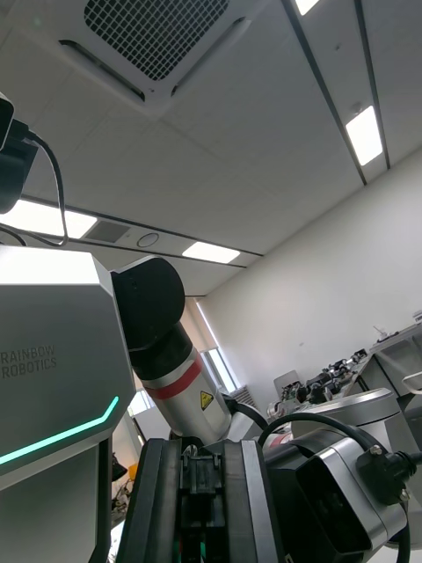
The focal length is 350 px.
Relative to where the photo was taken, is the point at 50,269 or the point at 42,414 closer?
the point at 42,414

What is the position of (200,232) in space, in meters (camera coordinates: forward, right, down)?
(3.921, -0.059, -0.563)

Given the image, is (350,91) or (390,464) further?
(350,91)

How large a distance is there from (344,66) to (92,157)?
190.9 cm

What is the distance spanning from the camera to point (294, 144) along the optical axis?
3114 millimetres

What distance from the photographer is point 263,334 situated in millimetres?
5402

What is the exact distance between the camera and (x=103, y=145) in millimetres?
2207

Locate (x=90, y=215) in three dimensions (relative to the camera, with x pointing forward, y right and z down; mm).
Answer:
(2776, -933, -542)

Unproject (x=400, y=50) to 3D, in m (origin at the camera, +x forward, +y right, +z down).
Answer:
(2.586, 1.470, -1.755)

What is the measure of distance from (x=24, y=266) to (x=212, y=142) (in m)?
2.604

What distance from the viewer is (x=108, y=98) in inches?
75.21

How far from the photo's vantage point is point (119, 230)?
3.191 metres

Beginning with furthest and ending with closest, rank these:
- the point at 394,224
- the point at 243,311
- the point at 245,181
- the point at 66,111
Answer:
the point at 243,311
the point at 394,224
the point at 245,181
the point at 66,111

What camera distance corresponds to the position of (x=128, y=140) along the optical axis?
2258 mm

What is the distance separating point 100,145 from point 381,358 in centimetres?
406.5

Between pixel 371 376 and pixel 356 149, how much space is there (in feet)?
9.091

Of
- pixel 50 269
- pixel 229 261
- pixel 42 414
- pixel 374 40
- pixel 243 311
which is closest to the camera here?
pixel 42 414

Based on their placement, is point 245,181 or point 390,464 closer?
point 390,464

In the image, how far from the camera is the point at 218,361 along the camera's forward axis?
5.830 metres

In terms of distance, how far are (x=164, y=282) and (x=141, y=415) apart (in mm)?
3637

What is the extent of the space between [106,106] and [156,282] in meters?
1.907

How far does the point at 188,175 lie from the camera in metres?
2.879

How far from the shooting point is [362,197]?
182.90 inches
